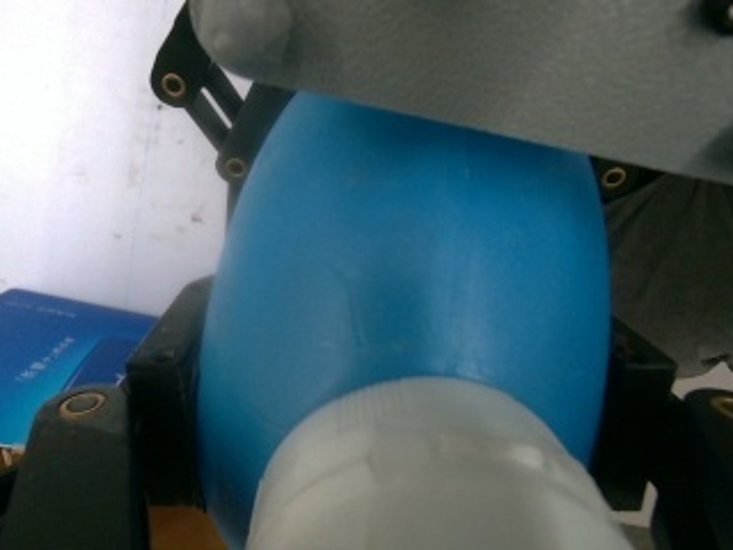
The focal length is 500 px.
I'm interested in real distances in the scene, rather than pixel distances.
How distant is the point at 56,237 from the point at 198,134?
0.127 meters

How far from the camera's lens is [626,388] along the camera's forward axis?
0.083 metres

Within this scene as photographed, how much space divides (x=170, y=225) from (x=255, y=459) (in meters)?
0.300

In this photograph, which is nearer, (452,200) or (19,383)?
(452,200)

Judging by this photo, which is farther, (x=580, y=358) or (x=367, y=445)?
(x=580, y=358)

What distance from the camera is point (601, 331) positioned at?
0.264ft

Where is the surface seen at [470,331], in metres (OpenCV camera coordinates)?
(0.014, 0.008, 0.069)

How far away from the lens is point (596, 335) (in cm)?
8.0

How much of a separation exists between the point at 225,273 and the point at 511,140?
0.158ft

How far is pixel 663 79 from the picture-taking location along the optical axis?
0.051 meters

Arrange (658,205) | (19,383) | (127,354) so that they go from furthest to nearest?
(658,205) > (127,354) > (19,383)

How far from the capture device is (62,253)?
33.7 centimetres

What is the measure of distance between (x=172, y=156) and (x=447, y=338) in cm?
30.6

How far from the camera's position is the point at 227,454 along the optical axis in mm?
75

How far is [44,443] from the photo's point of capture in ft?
0.201

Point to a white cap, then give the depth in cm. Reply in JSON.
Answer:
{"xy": [424, 470], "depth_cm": 5.1}

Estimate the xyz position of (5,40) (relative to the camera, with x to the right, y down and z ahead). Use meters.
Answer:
(-0.228, -0.148, 0.294)

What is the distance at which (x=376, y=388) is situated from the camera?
6.4 cm
